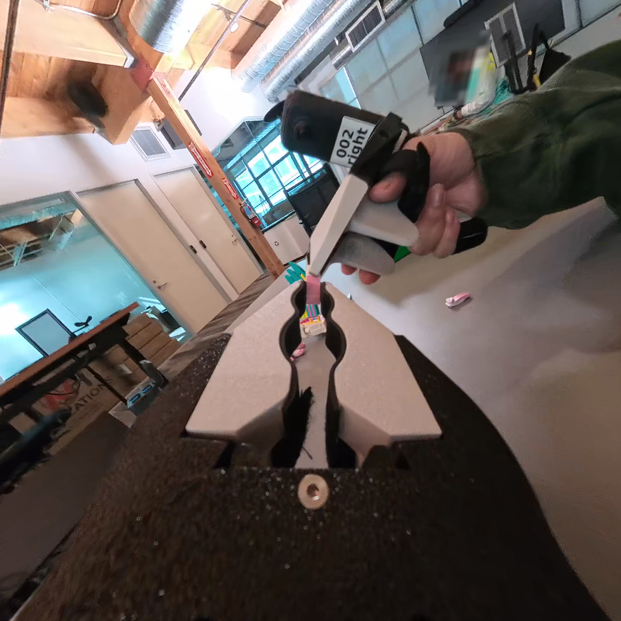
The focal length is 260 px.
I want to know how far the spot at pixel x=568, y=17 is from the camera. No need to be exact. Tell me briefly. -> Looking through the camera, the spot at pixel x=568, y=17 is about 3.84 m away.
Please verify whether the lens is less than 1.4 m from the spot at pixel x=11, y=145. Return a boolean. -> false
